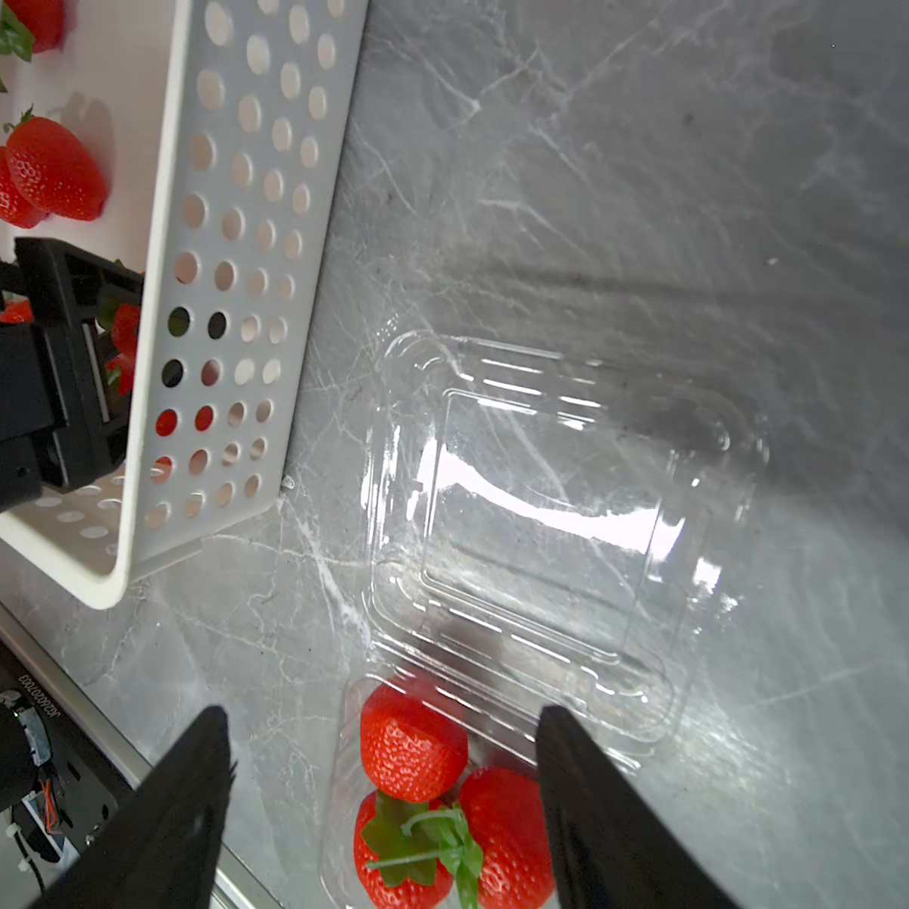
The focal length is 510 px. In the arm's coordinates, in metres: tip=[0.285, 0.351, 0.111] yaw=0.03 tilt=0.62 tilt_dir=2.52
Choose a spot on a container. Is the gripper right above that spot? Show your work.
Container: pixel (558, 484)
Going straight down, the gripper lands at: (525, 574)
Error right in the image ~ 0.010 m
Error up in the image ~ 0.031 m
Image right, in the arm's axes = (cos(yaw), sin(yaw)) = (cos(0.03), sin(0.03)) = (1.000, 0.030)
Image up, in the arm's axes = (-sin(yaw), cos(yaw)) = (-0.030, 1.000)
Move = error right * image right + error up * image up = 0.010 * (1.000, 0.030) + 0.031 * (-0.030, 1.000) = (0.009, 0.031) m
New position = tip + move = (0.285, 0.351) + (0.009, 0.031) = (0.294, 0.382) m
Distance to move = sqrt(0.009**2 + 0.031**2) = 0.032 m
Lined up (within 0.02 m)? 0.032 >= 0.02, so no
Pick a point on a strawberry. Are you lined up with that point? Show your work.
Strawberry: pixel (411, 740)
Going straight down, the gripper lands at: (525, 574)
Error right in the image ~ -0.026 m
Error up in the image ~ -0.046 m
Image right, in the arm's axes = (cos(yaw), sin(yaw)) = (cos(0.03), sin(0.03)) = (1.000, 0.030)
Image up, in the arm's axes = (-sin(yaw), cos(yaw)) = (-0.030, 1.000)
Move = error right * image right + error up * image up = -0.026 * (1.000, 0.030) + (-0.046) * (-0.030, 1.000) = (-0.025, -0.047) m
New position = tip + move = (0.285, 0.351) + (-0.025, -0.047) = (0.260, 0.304) m
Distance to move = sqrt((-0.025)**2 + (-0.047)**2) = 0.053 m
Lined up (within 0.02 m)? 0.053 >= 0.02, so no
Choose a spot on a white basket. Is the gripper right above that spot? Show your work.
White basket: pixel (240, 156)
Going straight down, the gripper lands at: (525, 574)
Error right in the image ~ -0.075 m
Error up in the image ~ 0.125 m
Image right, in the arm's axes = (cos(yaw), sin(yaw)) = (cos(0.03), sin(0.03)) = (1.000, 0.030)
Image up, in the arm's axes = (-sin(yaw), cos(yaw)) = (-0.030, 1.000)
Move = error right * image right + error up * image up = -0.075 * (1.000, 0.030) + 0.125 * (-0.030, 1.000) = (-0.079, 0.123) m
New position = tip + move = (0.285, 0.351) + (-0.079, 0.123) = (0.206, 0.474) m
Distance to move = sqrt((-0.079)**2 + 0.123**2) = 0.146 m
Lined up (within 0.02 m)? 0.146 >= 0.02, so no
